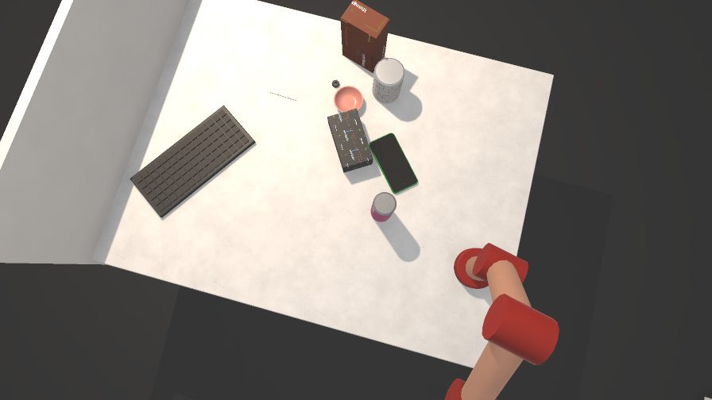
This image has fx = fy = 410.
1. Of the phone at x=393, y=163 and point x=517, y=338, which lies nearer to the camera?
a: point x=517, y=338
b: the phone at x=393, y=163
a
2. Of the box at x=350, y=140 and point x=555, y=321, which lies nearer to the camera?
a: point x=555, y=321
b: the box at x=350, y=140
a
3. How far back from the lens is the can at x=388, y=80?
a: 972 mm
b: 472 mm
a
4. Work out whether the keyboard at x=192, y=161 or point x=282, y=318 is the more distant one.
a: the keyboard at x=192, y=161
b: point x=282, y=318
b
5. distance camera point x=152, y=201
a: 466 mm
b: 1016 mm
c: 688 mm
b
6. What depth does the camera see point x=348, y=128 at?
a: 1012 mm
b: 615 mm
a
